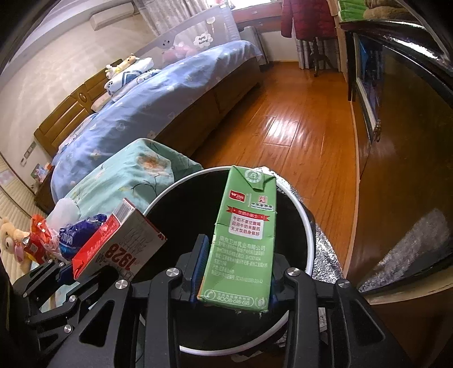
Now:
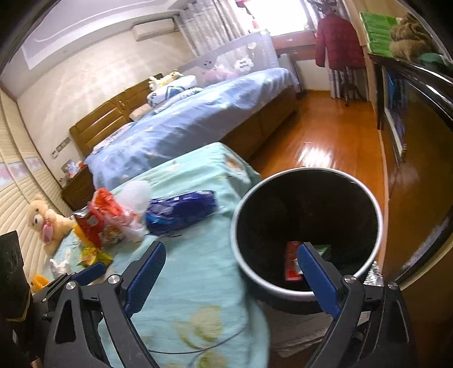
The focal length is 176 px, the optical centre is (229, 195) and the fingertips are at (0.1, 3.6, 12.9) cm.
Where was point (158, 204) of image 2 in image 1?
[65, 233]
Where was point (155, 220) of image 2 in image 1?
[64, 249]
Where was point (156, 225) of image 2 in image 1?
[67, 254]
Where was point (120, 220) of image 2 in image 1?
[49, 246]
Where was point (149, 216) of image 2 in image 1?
[61, 246]
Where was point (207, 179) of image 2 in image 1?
[114, 192]
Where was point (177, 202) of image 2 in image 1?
[74, 232]
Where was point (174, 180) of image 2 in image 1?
[95, 191]
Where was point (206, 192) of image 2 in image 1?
[95, 219]
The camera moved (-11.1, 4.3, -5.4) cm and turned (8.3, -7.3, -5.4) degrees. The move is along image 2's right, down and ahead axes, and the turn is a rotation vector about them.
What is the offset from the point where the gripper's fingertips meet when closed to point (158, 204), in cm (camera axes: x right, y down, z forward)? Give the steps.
In image 1: (65, 233)
Lens distortion: too large to triangulate
Depth ≈ 23.7 cm
Right of the camera ≈ -10.2 cm
Down from the camera ≈ 1.3 cm
Offset = (right, down, depth) - fingertips = (-10.2, 1.3, 23.7) - (0.1, 3.6, 12.9) = (-10.3, -2.3, 10.8) cm
Between the fingers? no
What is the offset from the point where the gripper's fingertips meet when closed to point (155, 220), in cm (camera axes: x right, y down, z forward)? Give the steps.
In image 1: (64, 249)
Lens distortion: too large to triangulate
Depth ≈ 22.6 cm
Right of the camera ≈ -10.2 cm
Down from the camera ≈ 3.4 cm
Offset = (right, down, depth) - fingertips = (-10.2, 3.4, 22.6) - (0.1, 3.6, 12.9) = (-10.3, -0.2, 9.7) cm
Between the fingers? no
